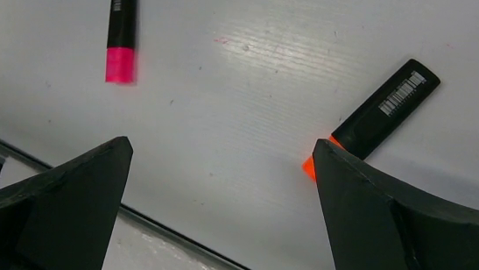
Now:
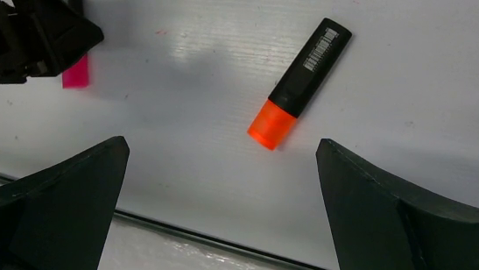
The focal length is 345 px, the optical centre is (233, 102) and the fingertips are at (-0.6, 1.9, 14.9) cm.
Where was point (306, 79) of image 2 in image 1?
[380, 123]
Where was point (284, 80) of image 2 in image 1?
[353, 119]
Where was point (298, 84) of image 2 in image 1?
[368, 127]
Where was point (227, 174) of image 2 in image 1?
[269, 204]
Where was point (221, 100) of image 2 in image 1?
[275, 125]
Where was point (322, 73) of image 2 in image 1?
[399, 119]
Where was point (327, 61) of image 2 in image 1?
[407, 107]
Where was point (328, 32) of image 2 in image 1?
[414, 76]
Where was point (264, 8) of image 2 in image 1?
[341, 34]
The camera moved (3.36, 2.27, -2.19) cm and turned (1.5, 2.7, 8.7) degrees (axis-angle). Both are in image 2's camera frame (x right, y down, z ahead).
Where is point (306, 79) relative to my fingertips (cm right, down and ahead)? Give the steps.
Match in image 1: (380, 123)
Lens distortion: small
Without the rotation = (380, 123) rotated by (-1.5, -2.7, -8.7) degrees = (363, 111)
Disparity in x = 363 - 306 = 57 px
Pixels from centre = 363 - 233 = 130 px
Depth = (focal length · move right - pixels from centre · move ahead) / disparity = (345 · 3.36 - 130 · (-2.19)) / 57 = (1159.2 - (-284.7)) / 57 = 1443.9 / 57 = 25.3 cm
Right of the camera = (x - centre x) · depth / focal length = (306 - 233) · 25.3 / 345 = 5.4 cm
Down from the camera = (y - centre y) · depth / focal length = (79 - 102) · 25.3 / 345 = -1.7 cm
From the fingertips = (right, down, depth) - fingertips = (5.4, -1.7, 25.3) - (-0.6, 1.9, 14.9) = (6.0, -3.6, 10.4) cm
If I closed now, would that point be between the fingertips? no
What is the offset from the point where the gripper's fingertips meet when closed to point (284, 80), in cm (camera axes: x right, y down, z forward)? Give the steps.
Match in image 1: (353, 119)
Lens distortion: small
Without the rotation = (353, 119) rotated by (-1.5, -2.7, -8.7) degrees = (337, 111)
Disparity in x = 337 - 284 = 53 px
Pixels from centre = 337 - 233 = 104 px
Depth = (focal length · move right - pixels from centre · move ahead) / disparity = (345 · 3.36 - 104 · (-2.19)) / 53 = (1159.2 - (-227.76)) / 53 = 1386.96 / 53 = 26.2 cm
Right of the camera = (x - centre x) · depth / focal length = (284 - 233) · 26.2 / 345 = 3.9 cm
Down from the camera = (y - centre y) · depth / focal length = (80 - 102) · 26.2 / 345 = -1.7 cm
From the fingertips = (right, down, depth) - fingertips = (3.9, -1.7, 26.2) - (-0.6, 1.9, 14.9) = (4.5, -3.6, 11.3) cm
If I closed now, would that point be between the fingertips? no
